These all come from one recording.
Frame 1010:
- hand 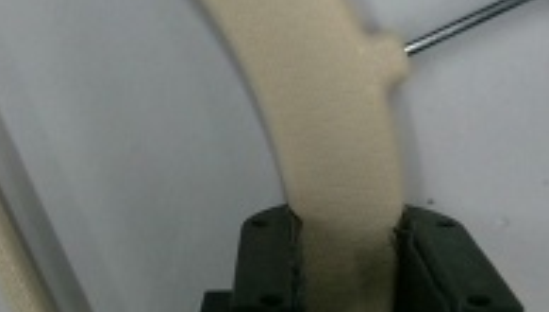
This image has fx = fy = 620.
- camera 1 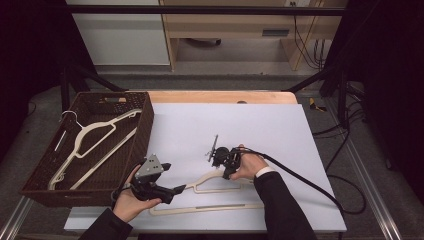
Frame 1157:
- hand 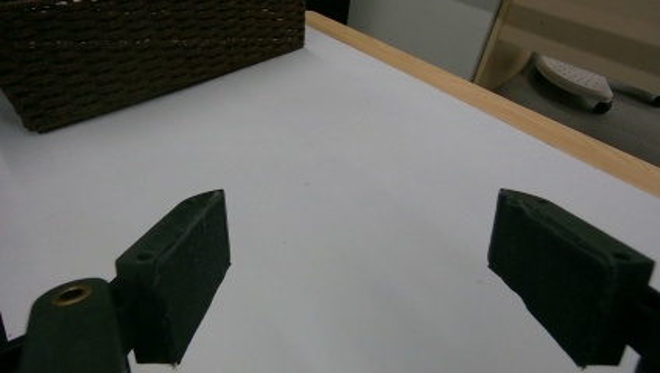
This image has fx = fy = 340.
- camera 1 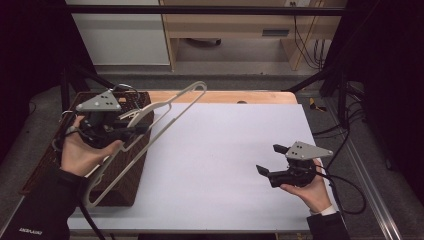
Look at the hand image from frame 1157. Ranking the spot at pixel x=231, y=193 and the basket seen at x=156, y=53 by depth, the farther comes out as the basket seen at x=156, y=53.
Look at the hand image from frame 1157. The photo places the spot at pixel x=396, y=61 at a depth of 56 cm.
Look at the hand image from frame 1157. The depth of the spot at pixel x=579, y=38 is 116 cm.
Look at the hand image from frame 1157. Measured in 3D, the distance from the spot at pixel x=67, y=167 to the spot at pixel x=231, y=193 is 17 cm.
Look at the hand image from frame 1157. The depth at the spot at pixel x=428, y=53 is 156 cm.
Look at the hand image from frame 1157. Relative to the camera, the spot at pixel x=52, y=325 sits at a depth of 5 cm.
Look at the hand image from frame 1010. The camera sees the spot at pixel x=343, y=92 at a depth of 9 cm.
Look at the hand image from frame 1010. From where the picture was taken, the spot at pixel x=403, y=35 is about 10 cm away.
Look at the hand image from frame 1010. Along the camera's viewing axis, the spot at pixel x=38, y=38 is 11 cm out.
